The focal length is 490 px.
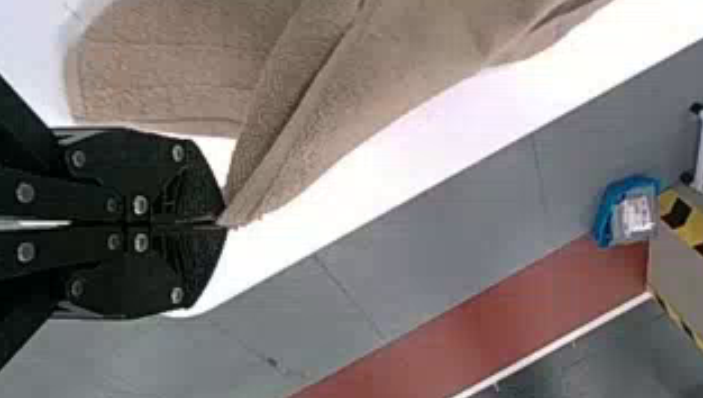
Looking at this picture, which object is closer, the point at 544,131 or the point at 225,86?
the point at 225,86

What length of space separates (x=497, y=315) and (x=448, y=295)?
406mm

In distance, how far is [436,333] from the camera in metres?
2.192

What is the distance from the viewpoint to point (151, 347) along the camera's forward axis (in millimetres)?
1683

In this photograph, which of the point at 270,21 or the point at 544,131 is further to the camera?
the point at 544,131

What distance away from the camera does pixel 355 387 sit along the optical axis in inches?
89.36

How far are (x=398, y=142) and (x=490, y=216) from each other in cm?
144.1

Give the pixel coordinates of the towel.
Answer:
[355, 77]

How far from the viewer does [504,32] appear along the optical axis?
0.358 metres

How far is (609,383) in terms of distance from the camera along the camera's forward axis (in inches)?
133.49

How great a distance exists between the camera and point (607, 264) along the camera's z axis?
2282 mm

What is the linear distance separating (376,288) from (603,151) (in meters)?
0.992

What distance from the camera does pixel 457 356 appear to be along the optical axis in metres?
2.391

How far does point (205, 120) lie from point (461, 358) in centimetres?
232.2

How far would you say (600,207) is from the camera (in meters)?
1.938

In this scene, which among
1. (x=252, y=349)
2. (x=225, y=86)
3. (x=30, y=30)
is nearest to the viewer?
(x=30, y=30)

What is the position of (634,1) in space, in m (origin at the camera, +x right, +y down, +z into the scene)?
(0.243, -0.170, 0.405)

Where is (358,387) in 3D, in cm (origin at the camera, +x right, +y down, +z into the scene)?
(3.5, 89.7, 228.0)
